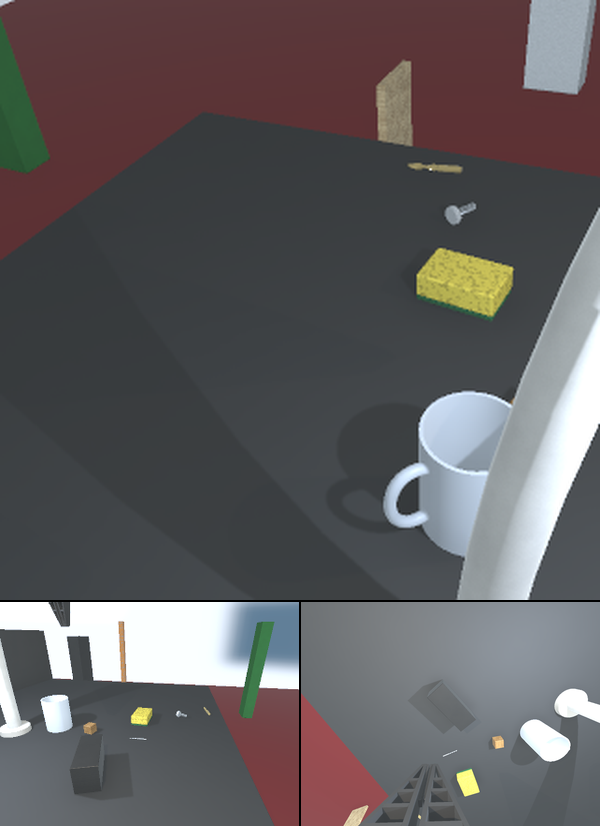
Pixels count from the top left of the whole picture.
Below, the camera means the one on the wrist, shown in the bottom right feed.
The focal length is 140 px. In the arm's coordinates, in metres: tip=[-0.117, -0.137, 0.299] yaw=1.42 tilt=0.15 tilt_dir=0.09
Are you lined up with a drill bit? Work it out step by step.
Drill bit: pixel (449, 753)
Spot straight below the gripper: (437, 694)
Offset right in the image ≈ 0.030 m
Offset up in the image ≈ -0.228 m
Image right, in the arm's axes = (cos(yaw), sin(yaw)) = (cos(1.42), sin(1.42)) = (0.150, 0.989)
Image up, in the arm's axes = (-sin(yaw), cos(yaw)) = (-0.989, 0.150)
Move = offset right * image right + offset up * image up = 0.030 * (0.150, 0.989) + (-0.228) * (-0.989, 0.150) = (0.230, -0.005) m
Target = tip + move = (-0.117, -0.137) + (0.230, -0.005) = (0.113, -0.142) m
Length of the move = sqrt(0.230^2 + (-0.005)^2) = 0.230 m
Lined up (within 0.02 m)? 0.230 >= 0.02, so no
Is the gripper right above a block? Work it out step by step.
Block: pixel (497, 742)
Spot straight below the gripper: (437, 694)
Offset right in the image ≈ 0.185 m
Offset up in the image ≈ -0.173 m
Image right, in the arm's axes = (cos(yaw), sin(yaw)) = (cos(1.42), sin(1.42)) = (0.150, 0.989)
Image up, in the arm's axes = (-sin(yaw), cos(yaw)) = (-0.989, 0.150)
Move = offset right * image right + offset up * image up = 0.185 * (0.150, 0.989) + (-0.173) * (-0.989, 0.150) = (0.199, 0.157) m
Target = tip + move = (-0.117, -0.137) + (0.199, 0.157) = (0.082, 0.020) m
Length of the move = sqrt(0.199^2 + 0.157^2) = 0.253 m
Lined up (within 0.02 m)? 0.253 >= 0.02, so no
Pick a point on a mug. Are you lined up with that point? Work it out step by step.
Mug: pixel (542, 735)
Spot straight below the gripper: (437, 694)
Offset right in the image ≈ 0.284 m
Offset up in the image ≈ -0.120 m
Image right, in the arm's axes = (cos(yaw), sin(yaw)) = (cos(1.42), sin(1.42)) = (0.150, 0.989)
Image up, in the arm's axes = (-sin(yaw), cos(yaw)) = (-0.989, 0.150)
Move = offset right * image right + offset up * image up = 0.284 * (0.150, 0.989) + (-0.120) * (-0.989, 0.150) = (0.161, 0.263) m
Target = tip + move = (-0.117, -0.137) + (0.161, 0.263) = (0.044, 0.126) m
Length of the move = sqrt(0.161^2 + 0.263^2) = 0.308 m
Lined up (within 0.02 m)? 0.308 >= 0.02, so no
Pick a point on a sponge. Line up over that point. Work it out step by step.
Sponge: pixel (467, 782)
Spot straight below the gripper: (437, 694)
Offset right in the image ≈ 0.090 m
Offset up in the image ≈ -0.331 m
Image right, in the arm's axes = (cos(yaw), sin(yaw)) = (cos(1.42), sin(1.42)) = (0.150, 0.989)
Image up, in the arm's axes = (-sin(yaw), cos(yaw)) = (-0.989, 0.150)
Move = offset right * image right + offset up * image up = 0.090 * (0.150, 0.989) + (-0.331) * (-0.989, 0.150) = (0.341, 0.039) m
Target = tip + move = (-0.117, -0.137) + (0.341, 0.039) = (0.224, -0.098) m
Length of the move = sqrt(0.341^2 + 0.039^2) = 0.343 m
Lined up already (within 0.02 m)? 0.343 >= 0.02, so no
